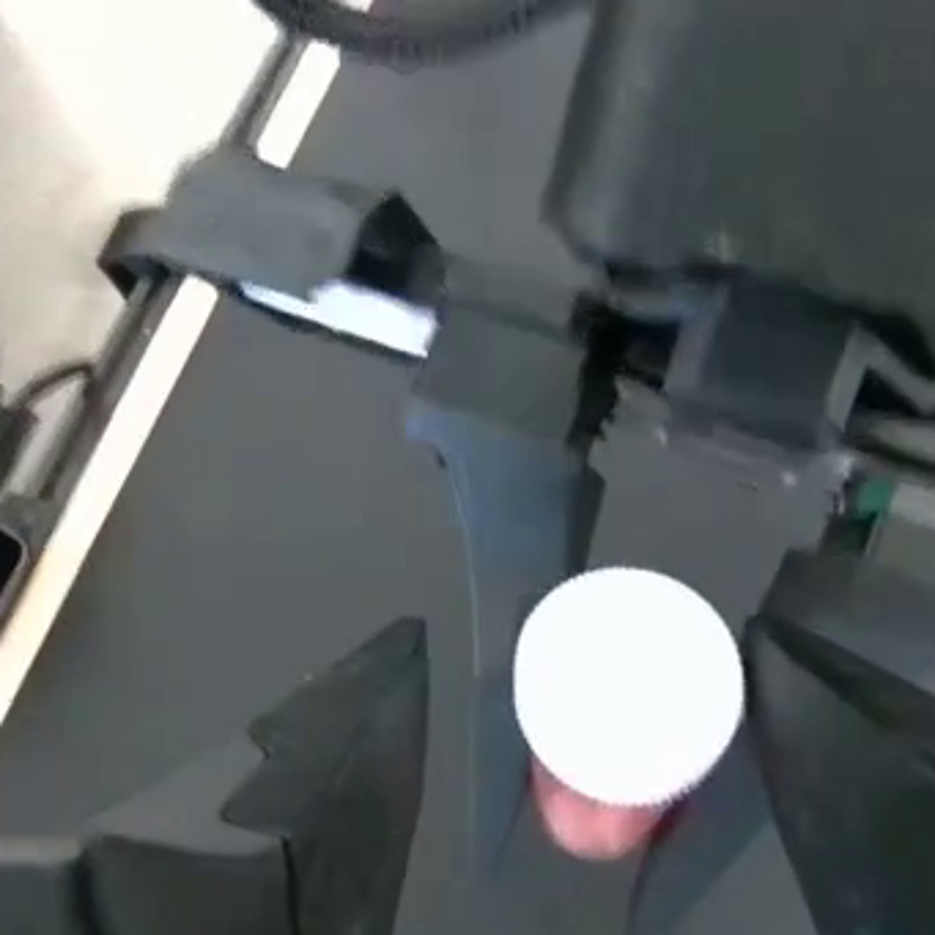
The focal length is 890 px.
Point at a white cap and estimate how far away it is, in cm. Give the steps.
Location: (623, 662)
Opposite edges: (627, 568), (627, 804)
Apparent size = 804 − 568 = 236 px
Actual size ≈ 2.8 cm
Depth = focal length × actual size / apparent size = 890 × 2.8 / 236 = 10.6 cm
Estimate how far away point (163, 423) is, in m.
0.316
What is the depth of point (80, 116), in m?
1.679
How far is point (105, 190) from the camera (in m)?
1.577
